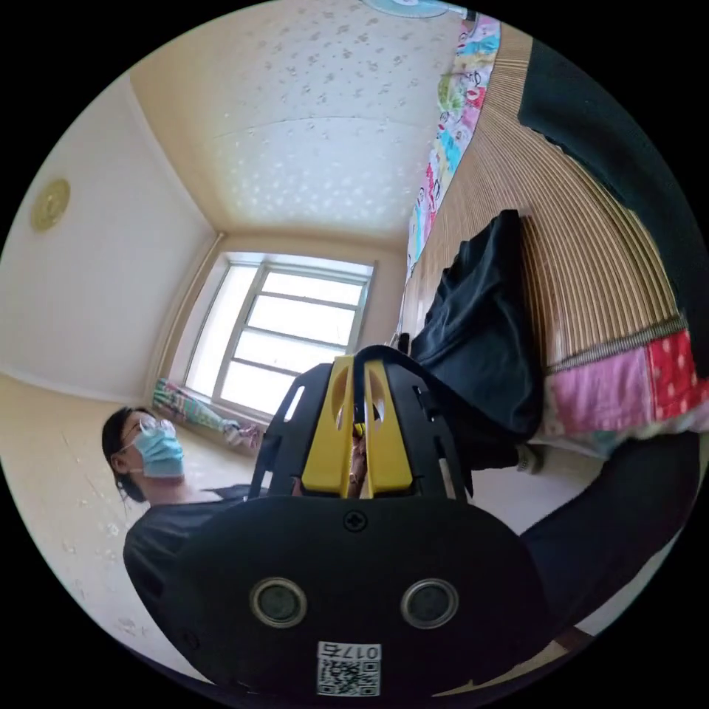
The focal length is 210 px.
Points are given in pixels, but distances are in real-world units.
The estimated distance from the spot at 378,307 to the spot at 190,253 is 2.5 meters.
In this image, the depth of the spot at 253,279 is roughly 2.3 meters.
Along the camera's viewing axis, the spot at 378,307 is 2.1 meters out.
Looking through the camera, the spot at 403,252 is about 2.2 meters away.
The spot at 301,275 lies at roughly 2.4 meters from the camera.
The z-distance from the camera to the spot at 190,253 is 2.0 meters.
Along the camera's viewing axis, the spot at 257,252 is 2.2 meters out.
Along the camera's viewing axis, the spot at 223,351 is 2.2 meters out.
